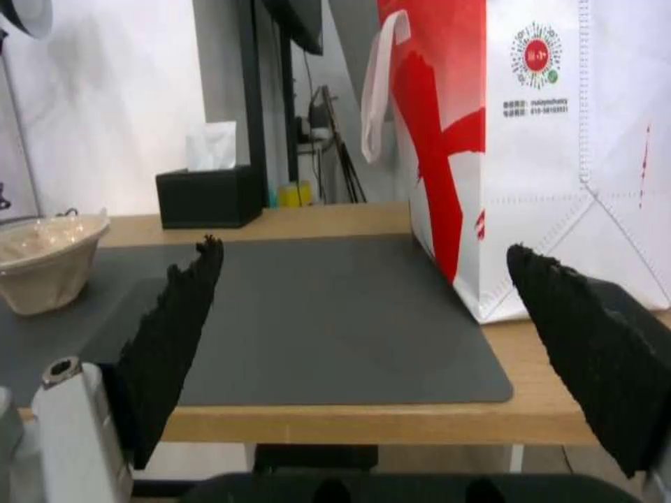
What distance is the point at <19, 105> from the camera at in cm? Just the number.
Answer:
93.9
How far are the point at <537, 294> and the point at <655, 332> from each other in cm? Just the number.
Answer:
3.1
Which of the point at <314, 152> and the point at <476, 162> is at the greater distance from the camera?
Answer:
point at <314, 152>
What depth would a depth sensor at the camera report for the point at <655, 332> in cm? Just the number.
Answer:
7.6
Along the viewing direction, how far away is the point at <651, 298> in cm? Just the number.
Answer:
34.7
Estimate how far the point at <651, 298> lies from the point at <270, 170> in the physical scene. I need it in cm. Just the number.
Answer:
109.6
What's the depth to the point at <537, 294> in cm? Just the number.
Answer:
10.6
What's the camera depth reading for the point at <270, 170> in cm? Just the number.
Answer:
124.7
